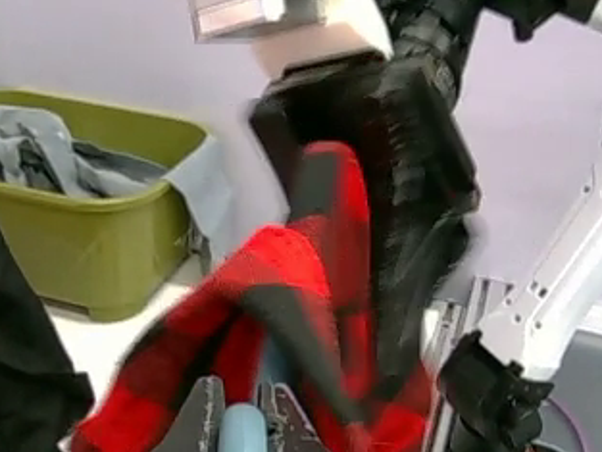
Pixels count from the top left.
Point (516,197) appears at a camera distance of 36 inches.
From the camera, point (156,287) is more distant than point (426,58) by 23 inches.
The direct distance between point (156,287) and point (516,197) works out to 18 inches.
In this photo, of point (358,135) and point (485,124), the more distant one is point (485,124).
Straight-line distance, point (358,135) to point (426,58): 2 inches.
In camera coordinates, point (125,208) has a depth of 31 inches.
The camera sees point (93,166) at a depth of 38 inches.
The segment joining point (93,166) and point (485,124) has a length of 19 inches.
